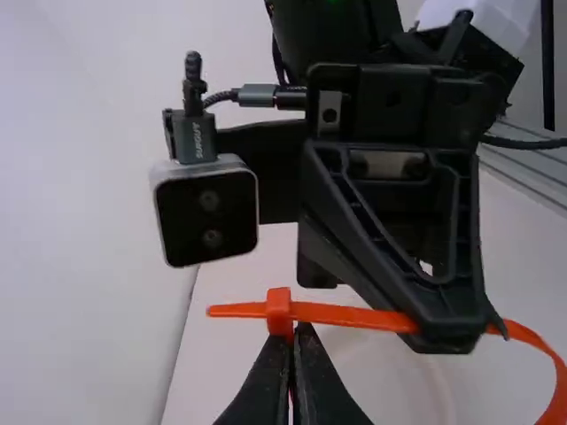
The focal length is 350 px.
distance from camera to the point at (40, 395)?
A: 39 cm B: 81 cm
A
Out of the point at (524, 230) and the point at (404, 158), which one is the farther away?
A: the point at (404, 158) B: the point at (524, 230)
B
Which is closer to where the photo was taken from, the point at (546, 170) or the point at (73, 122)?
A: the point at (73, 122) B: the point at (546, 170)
B
